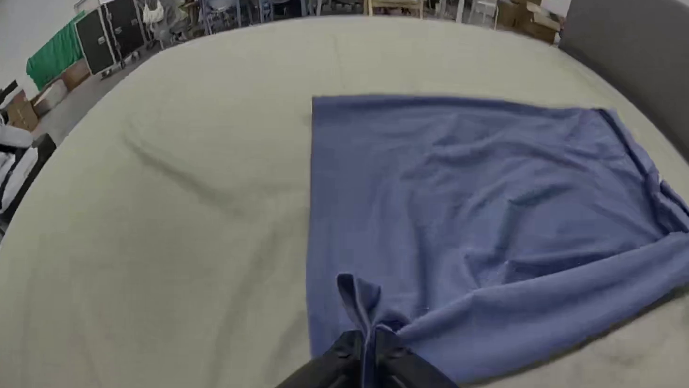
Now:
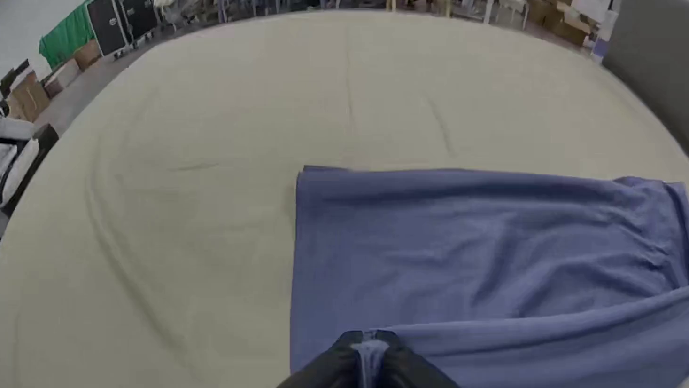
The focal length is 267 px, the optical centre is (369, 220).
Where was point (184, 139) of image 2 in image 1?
[220, 95]
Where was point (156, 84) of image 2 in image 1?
[178, 72]
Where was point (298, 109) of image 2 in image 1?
[306, 74]
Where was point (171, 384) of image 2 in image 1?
[221, 211]
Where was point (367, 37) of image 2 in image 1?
[350, 33]
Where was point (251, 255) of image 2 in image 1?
[285, 137]
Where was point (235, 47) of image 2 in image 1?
[242, 45]
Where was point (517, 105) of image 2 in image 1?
[465, 68]
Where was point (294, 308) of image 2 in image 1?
[317, 154]
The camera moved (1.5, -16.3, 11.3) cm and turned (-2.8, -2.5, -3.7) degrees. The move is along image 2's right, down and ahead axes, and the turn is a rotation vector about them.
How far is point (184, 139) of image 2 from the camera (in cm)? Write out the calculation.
Same point in image 1: (220, 95)
Lens distortion: too large to triangulate
Estimated depth: about 31.6 cm
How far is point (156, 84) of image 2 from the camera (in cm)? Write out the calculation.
Same point in image 1: (178, 72)
Lens distortion: too large to triangulate
Estimated depth: about 45.8 cm
